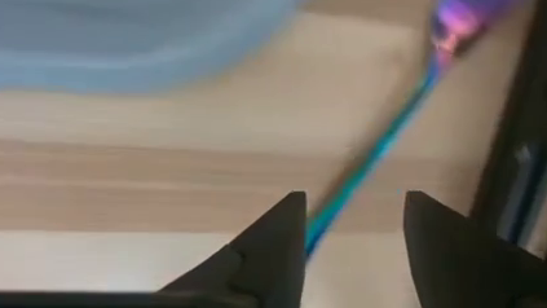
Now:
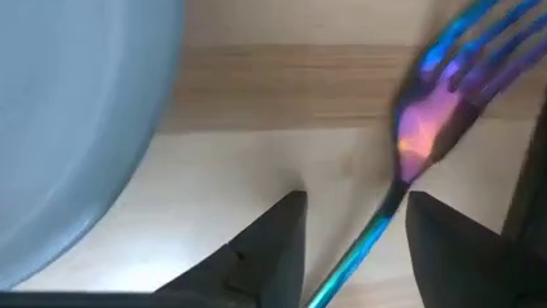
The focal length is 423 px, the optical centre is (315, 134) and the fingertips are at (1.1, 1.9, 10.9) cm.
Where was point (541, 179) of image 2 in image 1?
[525, 85]
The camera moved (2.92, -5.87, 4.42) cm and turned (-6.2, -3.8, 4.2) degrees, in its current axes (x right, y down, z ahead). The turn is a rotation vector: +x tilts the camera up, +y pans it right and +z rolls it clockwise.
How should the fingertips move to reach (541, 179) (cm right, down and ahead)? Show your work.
Same point in image 1: (525, 85)
Lens distortion: small
Without the rotation = (525, 85) rotated by (6.2, 3.8, -4.2) degrees = (560, 18)
Shift in y = 18 - 179 = -161 px
Pixels from centre = 18 - 134 = -116 px
Depth = (focal length · move down - pixels from centre · move ahead) / shift = (423 · (-5.87) - (-116) · 4.42) / (-161) = (-2483.01 - (-512.72)) / (-161) = -1970.29 / (-161) = 12.2 cm
Right of the camera = (x - centre x) · depth / focal length = (541 - 315) · 12.2 / 423 = 6.5 cm
Down from the camera = (y - centre y) · depth / focal length = (179 - 134) · 12.2 / 423 = 1.3 cm
Offset = (right, down, depth) - fingertips = (6.5, 1.3, 12.2) - (1.1, 1.9, 10.9) = (5.4, -0.6, 1.3) cm
If I closed now, would that point be between the fingertips? no
